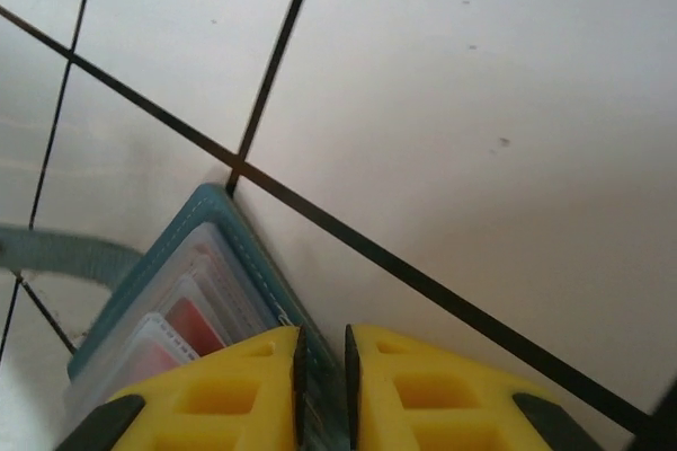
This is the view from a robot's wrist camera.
(1) You're trying to reach the red credit card seen at column 183, row 316. Move left or right?
Solution: Left.
(2) remaining gripper advance to the red credit card seen at column 183, row 316?
Solution: Approx. 2.4 centimetres.
